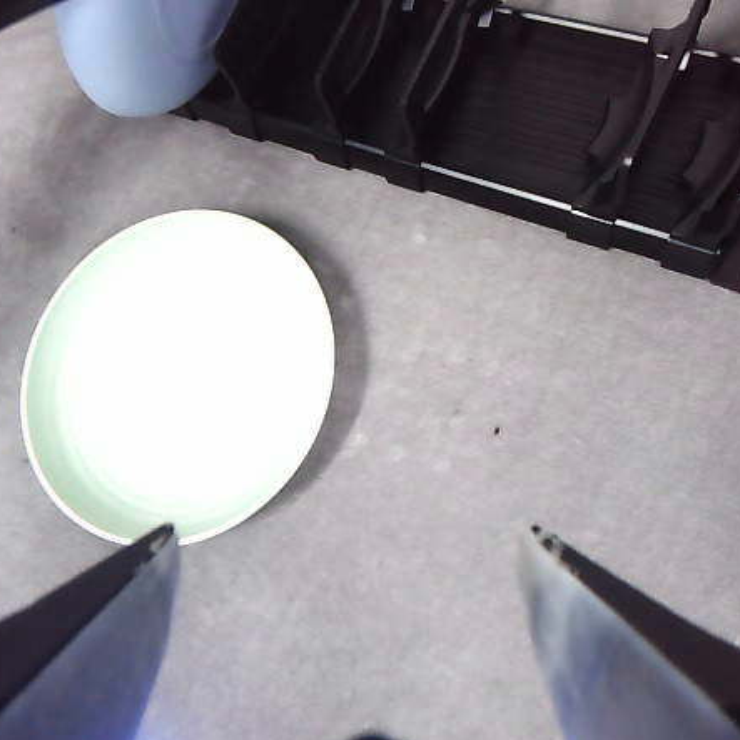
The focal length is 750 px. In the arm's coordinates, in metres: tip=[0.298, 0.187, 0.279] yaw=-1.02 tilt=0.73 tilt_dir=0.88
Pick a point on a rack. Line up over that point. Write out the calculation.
Rack: at (550, 134)
Going straight down, the gripper lands at: (503, 606)
Error right in the image ≈ 0.041 m
Error up in the image ≈ 0.252 m
Image right, in the arm's axes = (cos(yaw), sin(yaw)) = (cos(-1.02), sin(-1.02)) = (0.523, -0.852)
Image up, in the arm's axes = (-sin(yaw), cos(yaw)) = (0.852, 0.523)
Move = error right · image right + error up · image up = 0.041 · (0.523, -0.852) + 0.252 · (0.852, 0.523) = (0.236, 0.097) m
Target = tip + move = (0.298, 0.187) + (0.236, 0.097) = (0.534, 0.284) m
Distance to move = √(0.236² + 0.097²) = 0.255 m
Lined up to begin with (within 0.02 m)? 0.255 ≥ 0.02, so no
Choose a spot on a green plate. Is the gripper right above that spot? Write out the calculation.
Green plate: at (177, 375)
Going straight down, the gripper lands at: (503, 606)
Error right in the image ≈ -0.187 m
Error up in the image ≈ 0.136 m
Image right, in the arm's axes = (cos(yaw), sin(yaw)) = (cos(-1.02), sin(-1.02)) = (0.523, -0.852)
Image up, in the arm's axes = (-sin(yaw), cos(yaw)) = (0.852, 0.523)
Move = error right · image right + error up · image up = -0.187 · (0.523, -0.852) + 0.136 · (0.852, 0.523) = (0.018, 0.230) m
Target = tip + move = (0.298, 0.187) + (0.018, 0.230) = (0.316, 0.417) m
Distance to move = √(0.018² + 0.230²) = 0.231 m
Lined up (within 0.02 m)? 0.231 ≥ 0.02, so no
